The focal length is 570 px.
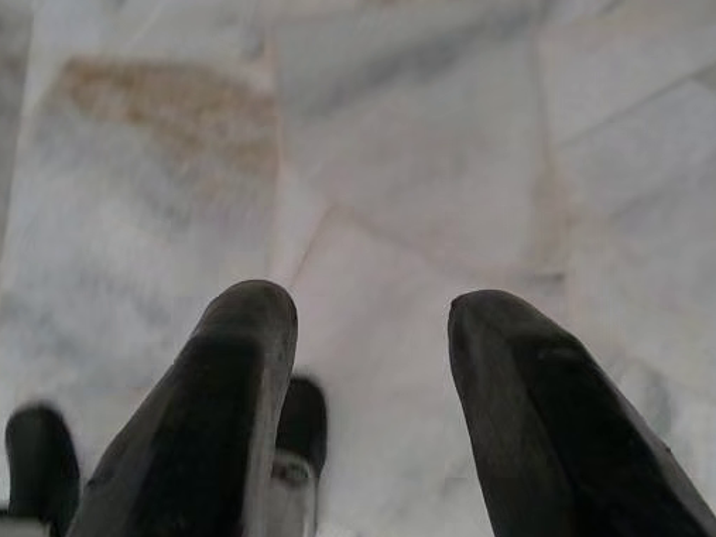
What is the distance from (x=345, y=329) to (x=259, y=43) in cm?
35.6

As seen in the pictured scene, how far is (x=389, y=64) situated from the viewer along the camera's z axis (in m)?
0.678

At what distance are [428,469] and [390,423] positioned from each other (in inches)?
2.60

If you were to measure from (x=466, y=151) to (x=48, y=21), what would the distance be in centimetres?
52.8

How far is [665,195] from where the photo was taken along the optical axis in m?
0.668

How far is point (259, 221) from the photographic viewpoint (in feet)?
2.183

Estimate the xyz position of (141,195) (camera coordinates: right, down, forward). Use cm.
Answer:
(-25.4, -8.5, 66.9)

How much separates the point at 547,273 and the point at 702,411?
0.232 meters

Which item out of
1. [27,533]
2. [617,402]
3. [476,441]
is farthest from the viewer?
[27,533]

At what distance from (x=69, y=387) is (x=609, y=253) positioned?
0.640m

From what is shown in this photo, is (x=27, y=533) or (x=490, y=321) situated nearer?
(x=490, y=321)

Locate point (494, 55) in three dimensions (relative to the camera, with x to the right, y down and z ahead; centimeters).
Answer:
(16.2, -25.2, 68.0)

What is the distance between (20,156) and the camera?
675 mm

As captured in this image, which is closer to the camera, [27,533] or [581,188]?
[27,533]

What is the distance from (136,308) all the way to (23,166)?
220 millimetres

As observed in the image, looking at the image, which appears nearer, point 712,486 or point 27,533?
point 27,533

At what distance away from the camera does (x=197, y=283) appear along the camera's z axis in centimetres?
66.1

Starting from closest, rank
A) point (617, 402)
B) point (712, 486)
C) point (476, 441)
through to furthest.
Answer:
point (617, 402)
point (476, 441)
point (712, 486)

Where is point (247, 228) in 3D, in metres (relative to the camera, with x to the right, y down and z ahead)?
(-0.128, -0.046, 0.665)

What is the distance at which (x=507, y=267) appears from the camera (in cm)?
66.0

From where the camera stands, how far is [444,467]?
636mm

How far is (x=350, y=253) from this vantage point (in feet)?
2.169

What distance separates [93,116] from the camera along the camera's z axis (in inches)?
26.66
